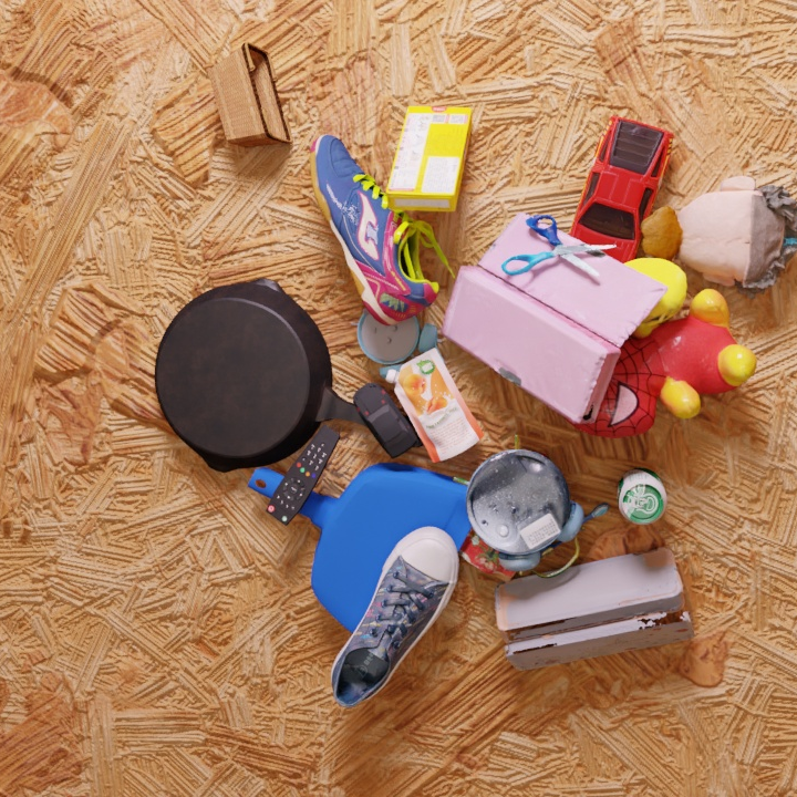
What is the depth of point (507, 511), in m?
1.175
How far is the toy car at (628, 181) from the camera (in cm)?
113.7
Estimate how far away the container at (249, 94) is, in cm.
119.6
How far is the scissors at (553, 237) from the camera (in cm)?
110.8
